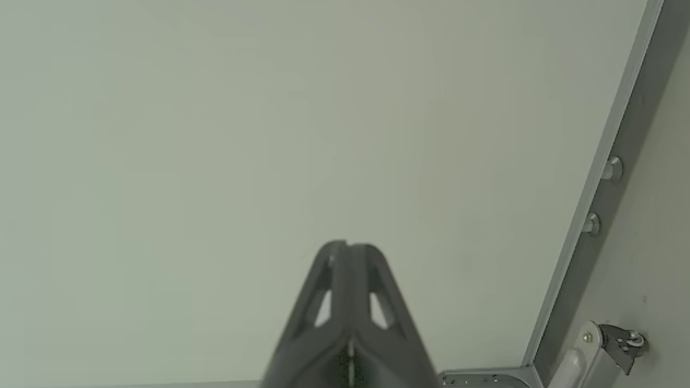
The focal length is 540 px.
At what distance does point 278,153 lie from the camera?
2.280 ft

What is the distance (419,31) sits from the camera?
24.85 inches

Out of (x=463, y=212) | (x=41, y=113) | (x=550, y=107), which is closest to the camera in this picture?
(x=41, y=113)

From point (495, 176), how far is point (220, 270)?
41.5 centimetres

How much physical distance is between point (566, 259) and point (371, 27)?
48.4cm

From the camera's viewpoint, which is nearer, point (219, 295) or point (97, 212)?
point (97, 212)

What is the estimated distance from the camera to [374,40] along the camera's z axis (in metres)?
0.632

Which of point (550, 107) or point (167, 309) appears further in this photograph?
point (167, 309)

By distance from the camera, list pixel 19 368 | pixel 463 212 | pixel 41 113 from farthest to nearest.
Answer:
pixel 19 368, pixel 463 212, pixel 41 113

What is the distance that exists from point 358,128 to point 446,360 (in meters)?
0.487

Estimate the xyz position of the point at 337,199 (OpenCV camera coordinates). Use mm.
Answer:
(-11, 8, 742)

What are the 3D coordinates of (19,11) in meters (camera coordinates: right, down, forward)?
(-0.349, -0.196, 0.567)

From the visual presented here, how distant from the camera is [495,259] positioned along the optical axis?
2.724 feet

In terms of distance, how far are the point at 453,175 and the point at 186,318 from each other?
0.460m

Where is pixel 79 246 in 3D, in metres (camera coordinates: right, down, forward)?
(-0.367, 0.073, 0.730)

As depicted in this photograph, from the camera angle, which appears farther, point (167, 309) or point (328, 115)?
point (167, 309)

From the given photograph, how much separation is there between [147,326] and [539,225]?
2.026 ft

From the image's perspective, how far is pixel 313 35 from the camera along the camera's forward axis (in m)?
0.622

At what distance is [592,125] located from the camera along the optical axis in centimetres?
71.7

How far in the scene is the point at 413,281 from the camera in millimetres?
837

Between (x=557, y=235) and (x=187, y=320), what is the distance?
58.1 cm

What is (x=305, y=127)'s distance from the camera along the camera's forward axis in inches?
26.81

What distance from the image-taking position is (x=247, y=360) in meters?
0.887
